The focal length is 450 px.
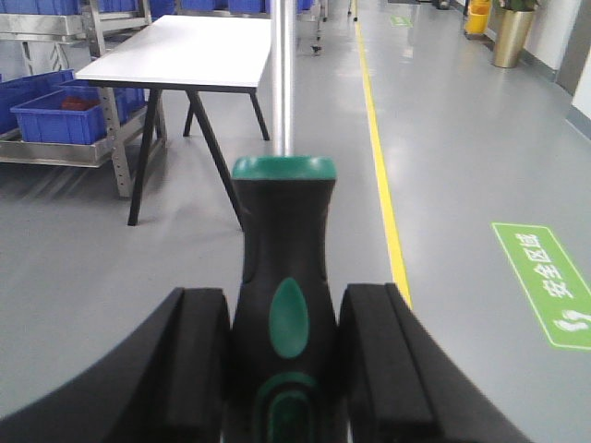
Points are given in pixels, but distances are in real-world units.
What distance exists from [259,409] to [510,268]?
2.023 m

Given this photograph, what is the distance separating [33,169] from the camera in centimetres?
246.2

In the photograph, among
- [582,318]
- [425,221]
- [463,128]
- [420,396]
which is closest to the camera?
[420,396]

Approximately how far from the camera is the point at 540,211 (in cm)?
225.6

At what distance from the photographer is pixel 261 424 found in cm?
9.1

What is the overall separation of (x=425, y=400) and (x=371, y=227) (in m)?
2.038

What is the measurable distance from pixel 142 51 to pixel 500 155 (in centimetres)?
210.4

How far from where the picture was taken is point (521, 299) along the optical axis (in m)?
1.718

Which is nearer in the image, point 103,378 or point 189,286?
point 103,378

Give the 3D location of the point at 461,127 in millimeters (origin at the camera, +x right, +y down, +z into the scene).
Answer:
(1204, -499, 3113)

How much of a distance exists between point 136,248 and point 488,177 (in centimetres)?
187.6

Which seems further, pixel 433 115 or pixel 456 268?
pixel 433 115

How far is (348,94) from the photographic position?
11.839 feet

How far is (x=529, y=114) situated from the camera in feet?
11.080

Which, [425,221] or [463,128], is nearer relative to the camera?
[425,221]

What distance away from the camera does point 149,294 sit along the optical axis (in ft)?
5.497

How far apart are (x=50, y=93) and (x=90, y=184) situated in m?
0.469

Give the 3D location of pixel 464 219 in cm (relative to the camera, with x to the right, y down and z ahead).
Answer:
(85.6, 8.5, 216.5)

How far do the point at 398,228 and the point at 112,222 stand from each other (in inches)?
50.87

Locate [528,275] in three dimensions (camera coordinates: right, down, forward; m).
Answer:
(0.979, 0.298, 1.838)

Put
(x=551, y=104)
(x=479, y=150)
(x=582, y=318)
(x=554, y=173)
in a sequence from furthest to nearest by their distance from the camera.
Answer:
(x=551, y=104)
(x=479, y=150)
(x=554, y=173)
(x=582, y=318)

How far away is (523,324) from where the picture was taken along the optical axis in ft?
5.288

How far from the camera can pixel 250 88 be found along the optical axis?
1.637m
